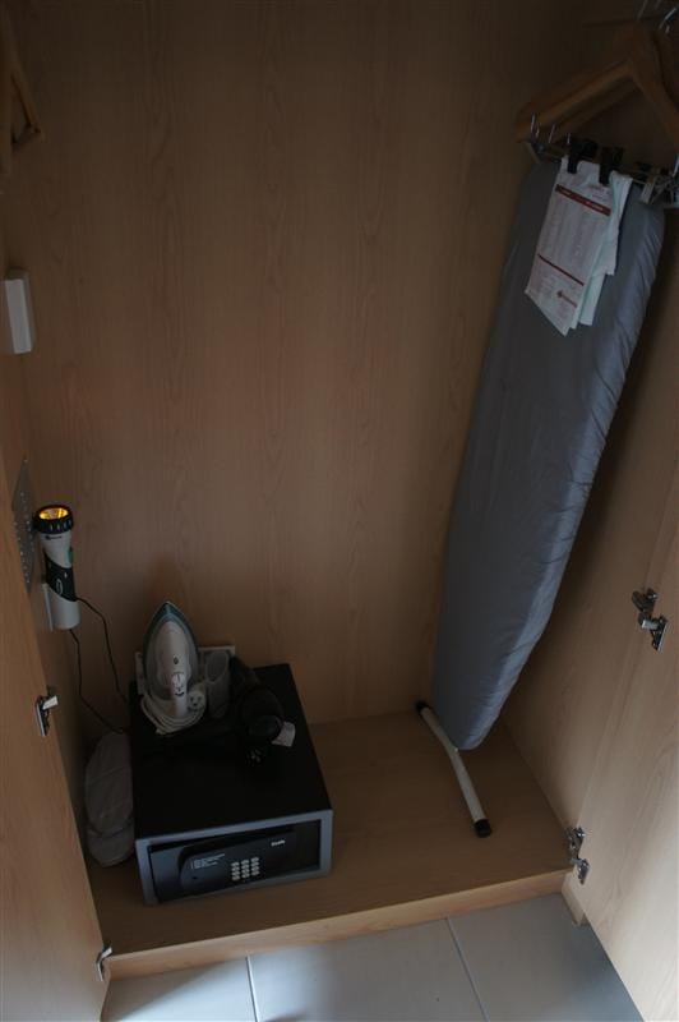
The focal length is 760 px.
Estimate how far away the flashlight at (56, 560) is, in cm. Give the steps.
Edge pixels: (52, 505), (60, 631)
Physical span ≈ 22.4 cm
Span in pixels = √((60 − 52)² + (631 − 505)²) = 126 px
Depth = focal length × physical span / span in pixels = 760 × 22.4 / 126 = 135.1 cm
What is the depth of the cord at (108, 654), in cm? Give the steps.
Edge pixels: (81, 596), (126, 704)
Physical span ≈ 23.2 cm
Span in pixels = √((126 − 81)² + (704 − 596)²) = 117 px
Depth = focal length × physical span / span in pixels = 760 × 23.2 / 117 = 150.7 cm
